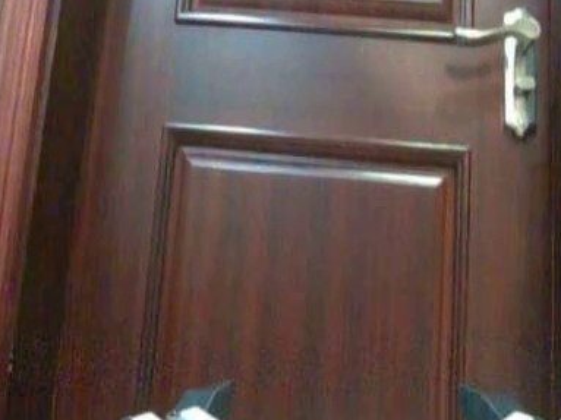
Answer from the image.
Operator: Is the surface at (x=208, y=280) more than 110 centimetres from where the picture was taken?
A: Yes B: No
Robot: B
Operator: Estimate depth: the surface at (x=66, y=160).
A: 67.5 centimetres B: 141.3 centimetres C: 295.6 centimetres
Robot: A
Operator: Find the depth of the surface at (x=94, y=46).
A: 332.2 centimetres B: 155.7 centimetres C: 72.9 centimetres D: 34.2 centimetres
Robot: C
